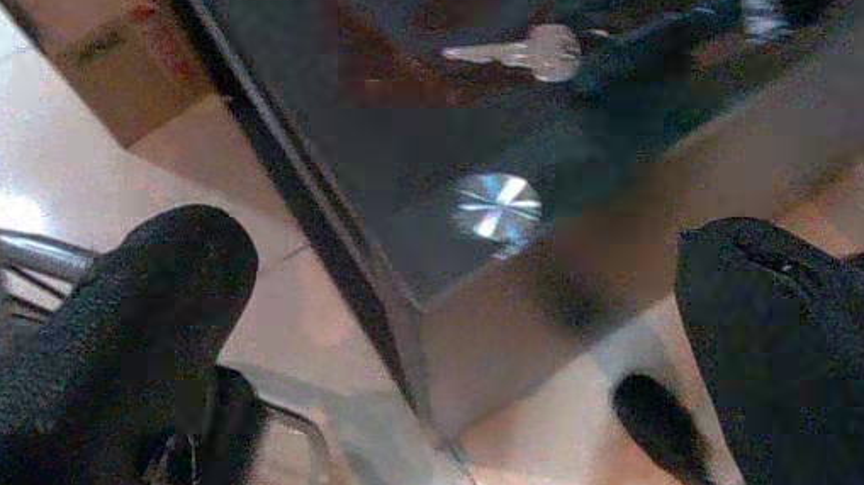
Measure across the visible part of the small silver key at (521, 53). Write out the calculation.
True size: about 6.1 cm
Endpoints: (442, 53), (579, 53)
Size in the image = 579 - 442 = 137 px
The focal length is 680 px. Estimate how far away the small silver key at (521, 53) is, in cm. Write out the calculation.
Depth = focal length * true size / size in the image = 680 * 6.1 / 137 = 30.3 cm
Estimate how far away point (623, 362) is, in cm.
77.7
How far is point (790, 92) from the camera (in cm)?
30.4
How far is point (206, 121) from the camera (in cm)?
98.0
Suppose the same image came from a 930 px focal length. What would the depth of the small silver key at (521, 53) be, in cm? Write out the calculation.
Depth = focal length * true size / size in the image = 930 * 6.1 / 137 = 41.4 cm
